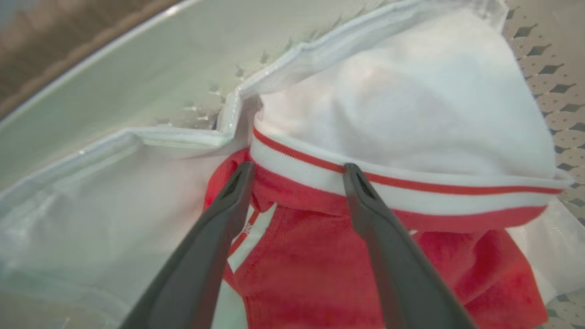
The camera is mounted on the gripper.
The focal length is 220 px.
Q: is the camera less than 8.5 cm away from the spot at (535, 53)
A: no
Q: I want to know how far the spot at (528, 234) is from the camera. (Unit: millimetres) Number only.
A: 148
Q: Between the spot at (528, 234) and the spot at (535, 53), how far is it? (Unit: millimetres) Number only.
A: 120
